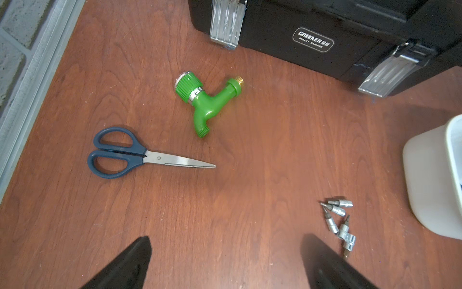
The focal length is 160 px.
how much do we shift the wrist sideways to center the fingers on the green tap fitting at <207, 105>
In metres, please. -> left: 0.029
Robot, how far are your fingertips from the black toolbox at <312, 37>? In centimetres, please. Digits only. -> 27.9
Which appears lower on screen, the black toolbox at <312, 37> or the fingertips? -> the fingertips
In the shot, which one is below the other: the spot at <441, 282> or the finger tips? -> the spot at <441, 282>
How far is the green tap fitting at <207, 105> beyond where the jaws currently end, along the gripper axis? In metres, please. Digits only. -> 0.172
